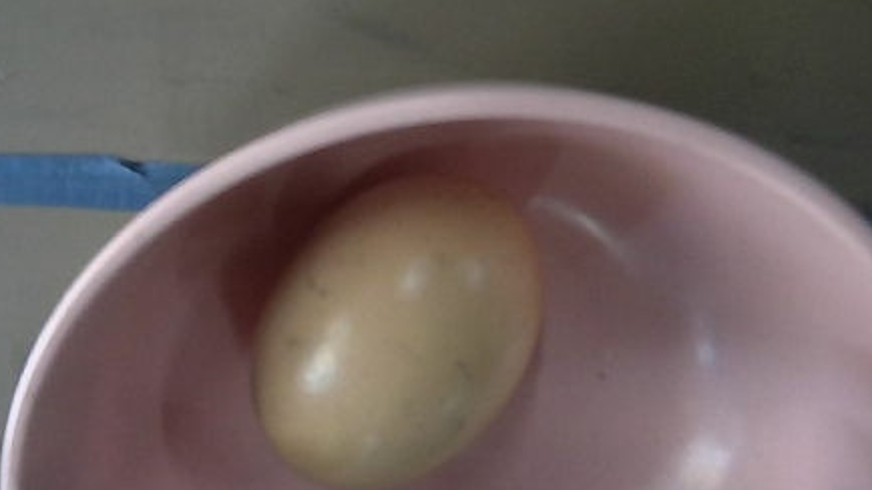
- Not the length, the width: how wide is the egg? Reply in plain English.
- Side to side, the width of the egg is about 0.042 m.
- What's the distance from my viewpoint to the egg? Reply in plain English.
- The egg has a depth from the camera of 0.144 m.
